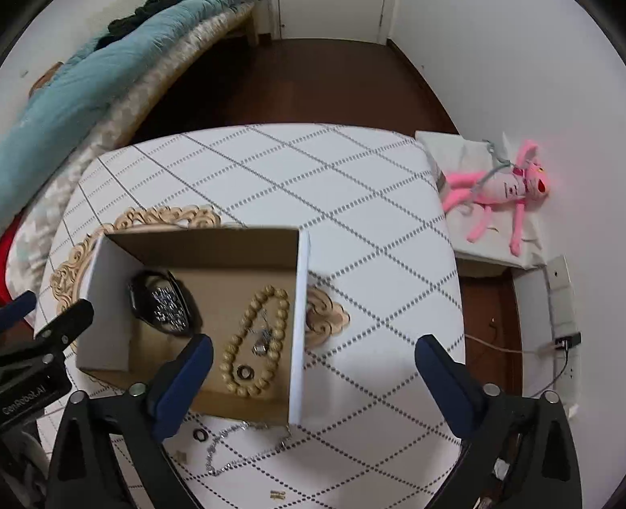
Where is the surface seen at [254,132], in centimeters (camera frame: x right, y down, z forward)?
(-7.5, -15.7, 28.6)

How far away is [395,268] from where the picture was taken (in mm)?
217

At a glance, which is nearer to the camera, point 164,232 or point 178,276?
point 164,232

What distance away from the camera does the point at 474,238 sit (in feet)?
1.630

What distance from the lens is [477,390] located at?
2.35 inches

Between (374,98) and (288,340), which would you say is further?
(374,98)

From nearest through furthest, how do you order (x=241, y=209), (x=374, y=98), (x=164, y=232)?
(x=164, y=232)
(x=241, y=209)
(x=374, y=98)

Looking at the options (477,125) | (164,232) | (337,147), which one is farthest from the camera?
(477,125)

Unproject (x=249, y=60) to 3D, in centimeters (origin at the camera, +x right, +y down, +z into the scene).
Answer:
(-41.3, -127.8, 121.8)

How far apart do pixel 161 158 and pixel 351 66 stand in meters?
1.419

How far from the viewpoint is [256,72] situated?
112.7cm

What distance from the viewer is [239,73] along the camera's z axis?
1.127 meters

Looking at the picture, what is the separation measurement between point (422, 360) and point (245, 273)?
0.530 ft

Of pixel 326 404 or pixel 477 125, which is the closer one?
pixel 326 404

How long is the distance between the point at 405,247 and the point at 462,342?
0.107 metres

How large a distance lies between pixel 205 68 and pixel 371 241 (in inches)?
68.93

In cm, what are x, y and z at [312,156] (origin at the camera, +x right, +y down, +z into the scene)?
(-0.1, -11.3, 26.9)

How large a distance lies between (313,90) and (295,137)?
1.006 m

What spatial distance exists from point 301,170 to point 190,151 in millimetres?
154

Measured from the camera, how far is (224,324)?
0.193m

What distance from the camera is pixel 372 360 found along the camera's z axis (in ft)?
0.606

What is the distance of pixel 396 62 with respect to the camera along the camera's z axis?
1264 millimetres

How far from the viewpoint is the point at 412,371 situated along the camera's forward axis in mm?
180
